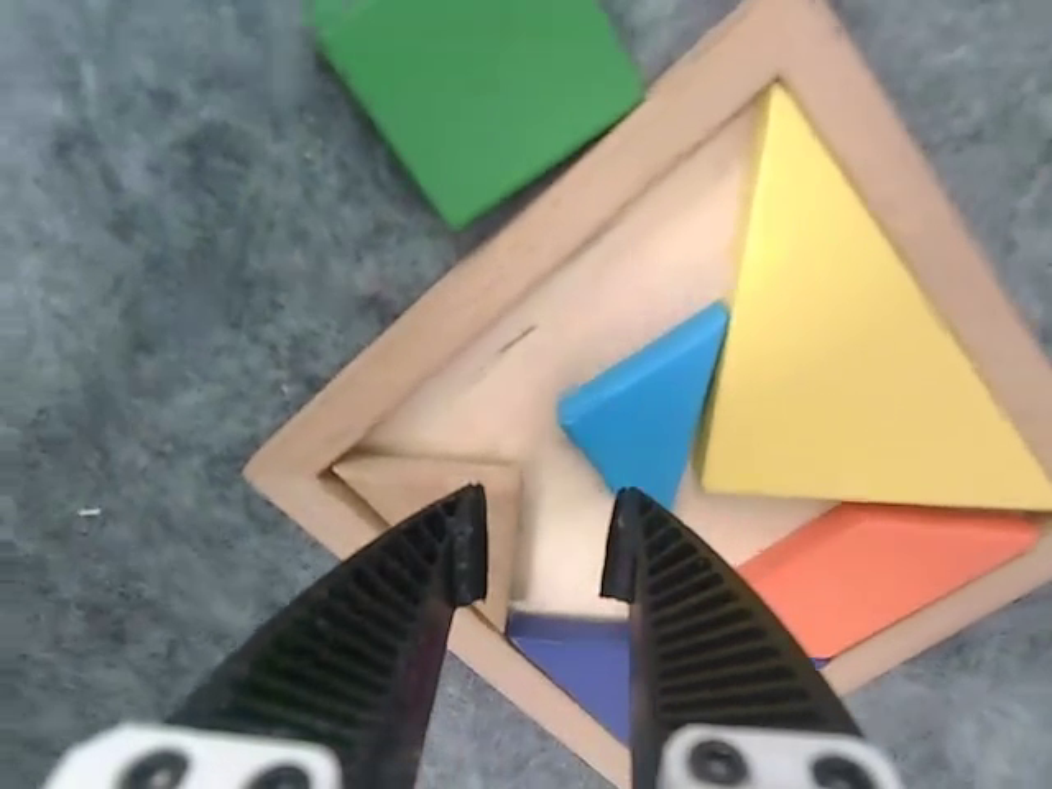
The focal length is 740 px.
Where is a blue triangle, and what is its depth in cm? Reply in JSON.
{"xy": [650, 413], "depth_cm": 13.4}
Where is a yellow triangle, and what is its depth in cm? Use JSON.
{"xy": [839, 346], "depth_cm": 12.6}
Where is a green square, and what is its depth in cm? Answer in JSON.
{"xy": [479, 84], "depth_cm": 11.0}
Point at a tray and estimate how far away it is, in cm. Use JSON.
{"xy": [543, 247], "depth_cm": 12.3}
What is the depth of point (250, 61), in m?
0.12
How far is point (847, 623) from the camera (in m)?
0.15
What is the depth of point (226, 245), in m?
0.13
